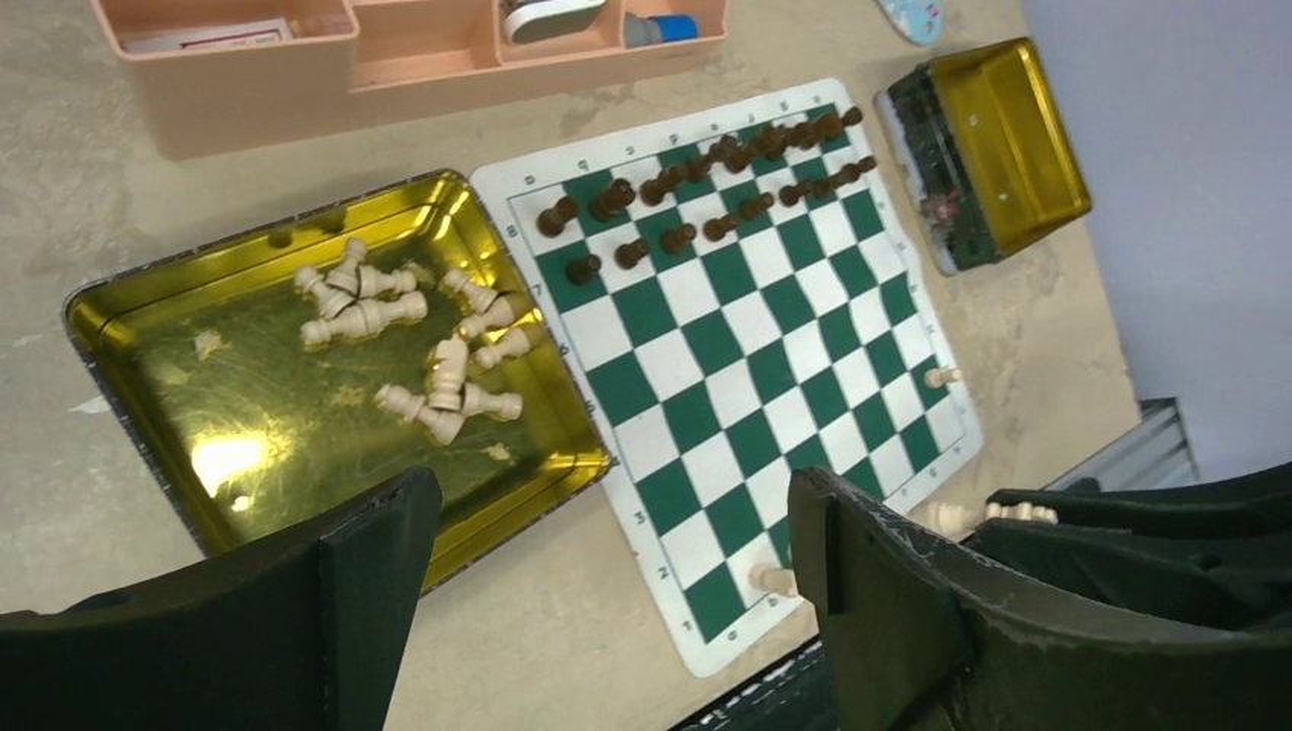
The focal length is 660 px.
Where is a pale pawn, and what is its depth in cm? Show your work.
Location: (477, 293)
Edge pixels: (449, 269), (490, 305)
Apparent size = sqrt((490 - 449)^2 + (305 - 269)^2) = 55 px
Physical size ≈ 2.9 cm
Depth = focal length * physical size / apparent size = 660 * 2.9 / 55 = 34.8 cm
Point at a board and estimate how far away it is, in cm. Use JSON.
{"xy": [751, 349], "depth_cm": 44.8}
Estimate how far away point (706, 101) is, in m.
0.46
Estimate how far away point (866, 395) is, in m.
0.50
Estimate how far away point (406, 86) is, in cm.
32.1
